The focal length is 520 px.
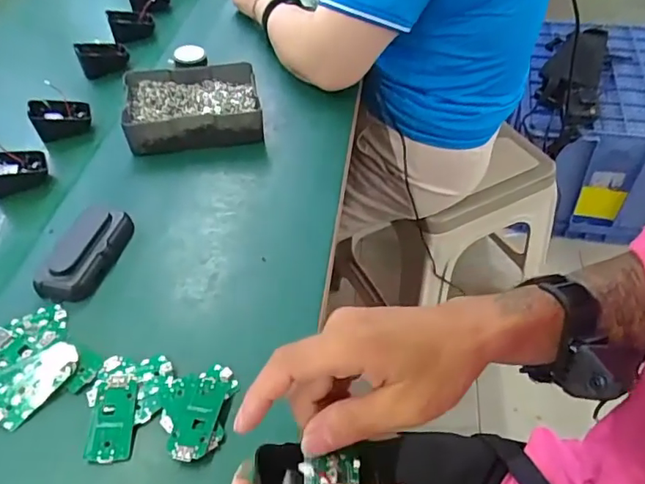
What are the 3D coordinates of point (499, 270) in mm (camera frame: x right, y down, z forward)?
(516, 82, 1496)

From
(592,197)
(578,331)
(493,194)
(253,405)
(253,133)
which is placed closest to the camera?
(253,405)

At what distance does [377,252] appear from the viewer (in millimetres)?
1459

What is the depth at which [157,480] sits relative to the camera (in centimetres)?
38.0

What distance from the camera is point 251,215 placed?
57.2 cm

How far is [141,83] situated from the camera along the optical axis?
2.210 feet

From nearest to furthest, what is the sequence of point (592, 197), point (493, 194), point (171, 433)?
point (171, 433)
point (493, 194)
point (592, 197)

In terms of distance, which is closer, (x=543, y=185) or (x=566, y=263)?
(x=543, y=185)

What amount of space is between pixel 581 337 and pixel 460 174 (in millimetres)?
518

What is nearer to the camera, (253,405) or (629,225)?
(253,405)

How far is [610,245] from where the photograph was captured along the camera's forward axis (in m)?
1.436

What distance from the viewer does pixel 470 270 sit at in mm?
1481

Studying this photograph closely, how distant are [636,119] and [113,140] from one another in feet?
3.977

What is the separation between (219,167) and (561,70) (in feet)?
3.375

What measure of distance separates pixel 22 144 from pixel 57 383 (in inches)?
15.69

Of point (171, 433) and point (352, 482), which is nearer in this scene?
point (352, 482)

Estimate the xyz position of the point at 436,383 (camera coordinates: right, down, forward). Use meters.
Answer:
(0.061, 0.076, 0.276)

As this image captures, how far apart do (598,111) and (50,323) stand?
126.5 cm

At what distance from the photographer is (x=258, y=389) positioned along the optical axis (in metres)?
0.268

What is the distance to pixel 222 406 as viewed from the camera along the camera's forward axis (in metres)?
0.412

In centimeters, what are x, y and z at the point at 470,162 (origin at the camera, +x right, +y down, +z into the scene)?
(23.6, -12.7, 82.2)

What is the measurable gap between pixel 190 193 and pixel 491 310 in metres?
0.377

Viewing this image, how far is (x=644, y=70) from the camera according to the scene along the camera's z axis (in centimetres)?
138.8
